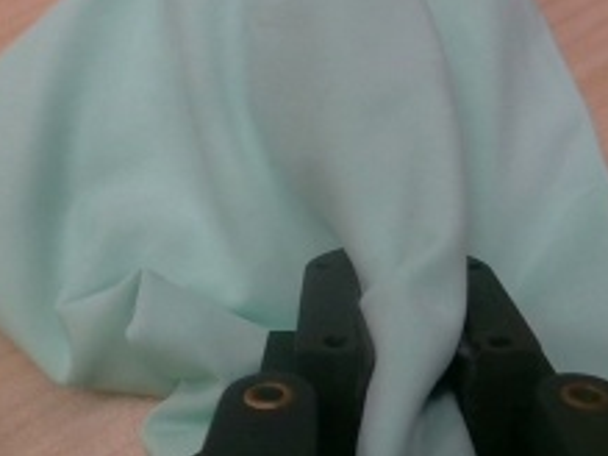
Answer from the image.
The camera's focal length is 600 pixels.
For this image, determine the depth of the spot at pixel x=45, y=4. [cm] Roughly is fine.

17

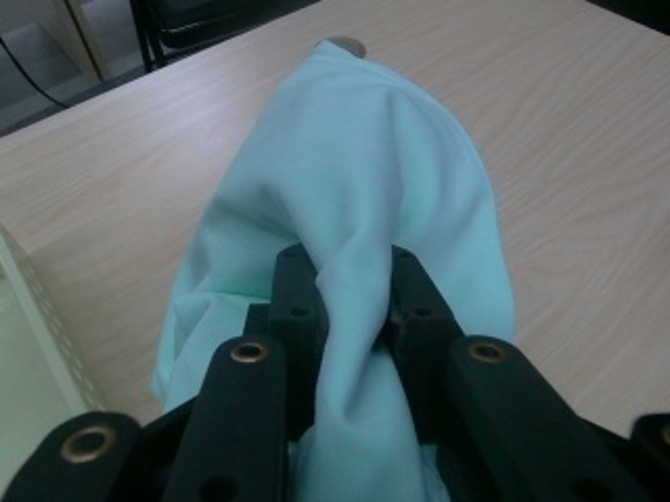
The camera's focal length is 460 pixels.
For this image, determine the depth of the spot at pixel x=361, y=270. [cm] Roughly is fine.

9

